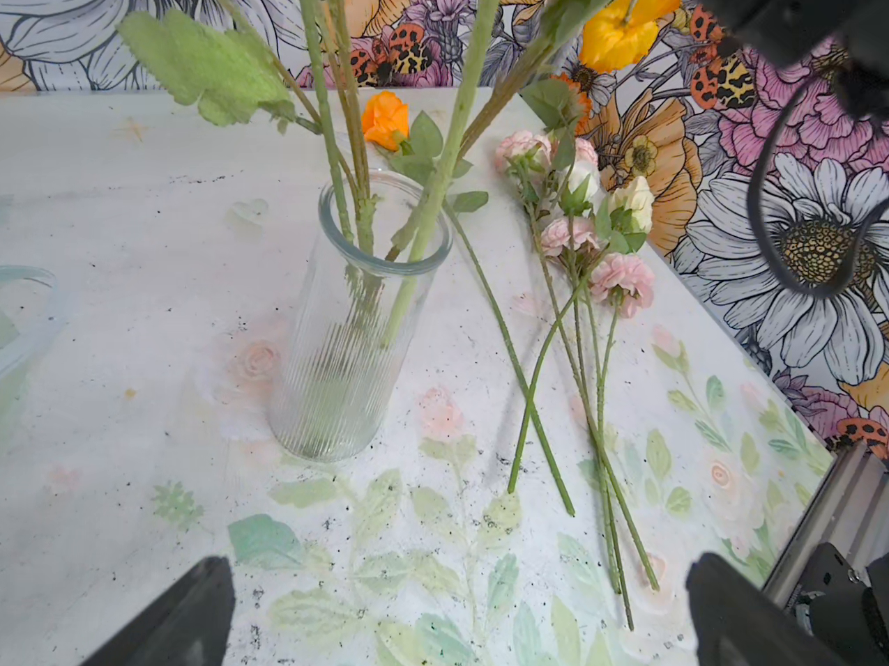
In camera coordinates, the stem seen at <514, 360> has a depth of 47.7 centimeters.
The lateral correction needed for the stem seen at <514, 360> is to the right.
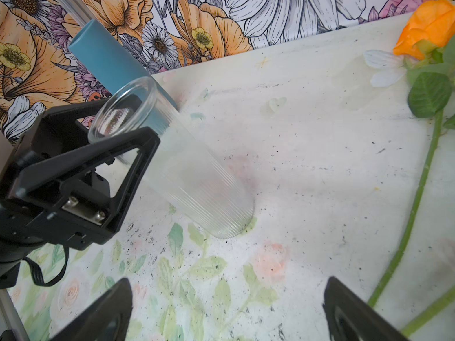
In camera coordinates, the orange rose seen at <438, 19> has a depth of 24.0 centimeters.
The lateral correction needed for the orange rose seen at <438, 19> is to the right.
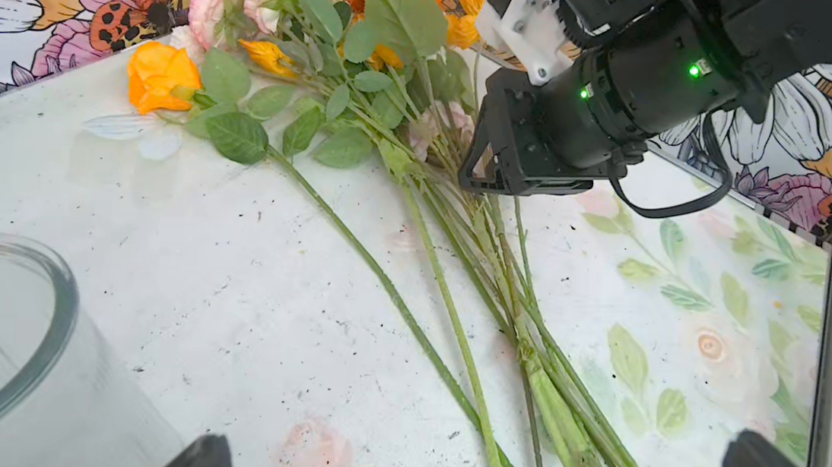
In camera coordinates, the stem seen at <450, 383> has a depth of 36.0 centimeters.
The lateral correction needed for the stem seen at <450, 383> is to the left.
